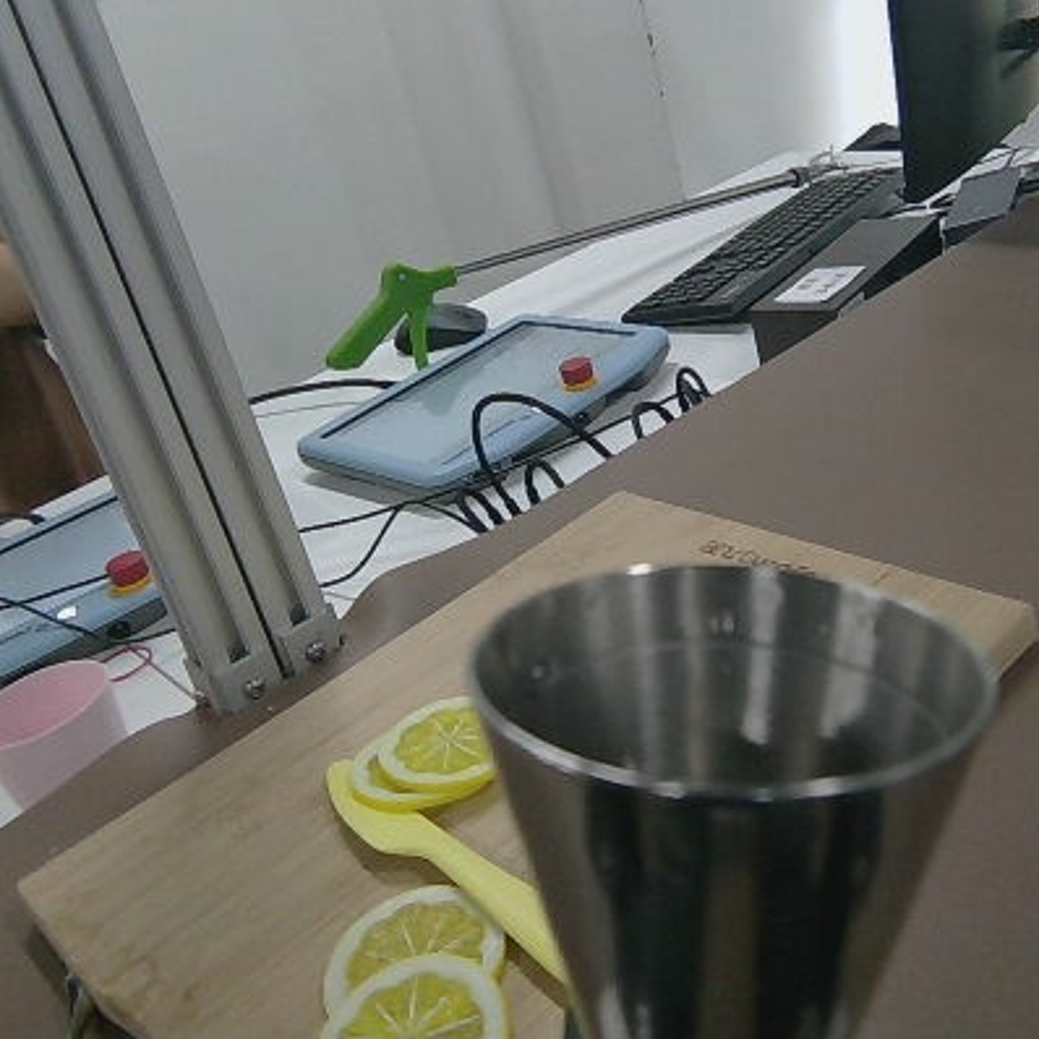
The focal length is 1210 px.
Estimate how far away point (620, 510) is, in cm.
62.4
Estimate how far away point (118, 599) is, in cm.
87.5
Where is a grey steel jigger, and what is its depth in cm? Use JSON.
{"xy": [729, 745], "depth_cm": 21.1}
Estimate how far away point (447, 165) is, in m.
2.818
